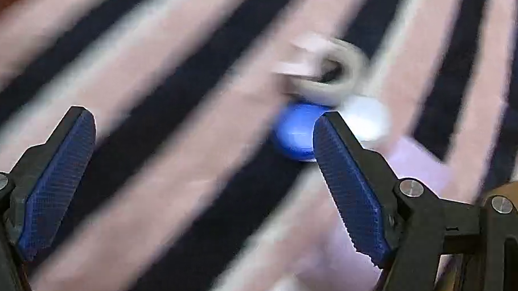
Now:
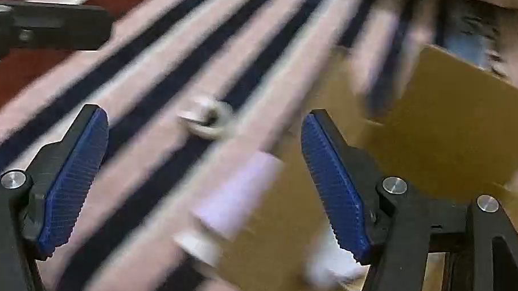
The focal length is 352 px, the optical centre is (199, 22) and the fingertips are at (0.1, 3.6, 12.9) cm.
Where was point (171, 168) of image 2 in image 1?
[261, 166]
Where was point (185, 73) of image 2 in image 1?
out of view
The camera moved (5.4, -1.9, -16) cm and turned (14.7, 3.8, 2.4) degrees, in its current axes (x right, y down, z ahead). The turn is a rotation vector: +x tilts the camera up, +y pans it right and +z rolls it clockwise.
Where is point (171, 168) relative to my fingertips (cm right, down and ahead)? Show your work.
Same point in image 1: (261, 166)
Lens distortion: significant, but it mostly cancels in the depth
Without the rotation = (261, 166) rotated by (-14.7, -3.8, -2.4) degrees = (254, 281)
Parallax in y = 281 - 168 = 113 px
Pixels from centre = 281 - 22 = 259 px
Depth = (focal length * move down - pixels from centre * move ahead) / parallax = (352 * (-1.9) - 259 * (-16)) / 113 = (-668.8 - (-4144)) / 113 = 3475.2 / 113 = 30.8 cm
Right of the camera ~ -2.6 cm
Down from the camera ~ 13.5 cm
From the fingertips = (right, down, depth) - fingertips = (-2.6, 13.5, 30.8) - (0.1, 3.6, 12.9) = (-2.7, 9.9, 17.9) cm
If I closed now, would that point be between the fingertips? no
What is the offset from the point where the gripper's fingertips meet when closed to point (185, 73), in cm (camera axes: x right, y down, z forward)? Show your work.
Same point in image 1: out of view, so can't triangulate
Depth ~ 39.1 cm
Right of the camera = (x - centre x) * depth / focal length = (185 - 199) * 39.1 / 352 = -1.6 cm
Down from the camera = (y - centre y) * depth / focal length = (73 - 22) * 39.1 / 352 = 5.7 cm
From the fingertips = (right, down, depth) - fingertips = (-1.6, 5.7, 39.1) - (0.1, 3.6, 12.9) = (-1.7, 2.1, 26.2) cm
If I closed now, would that point be between the fingertips? no
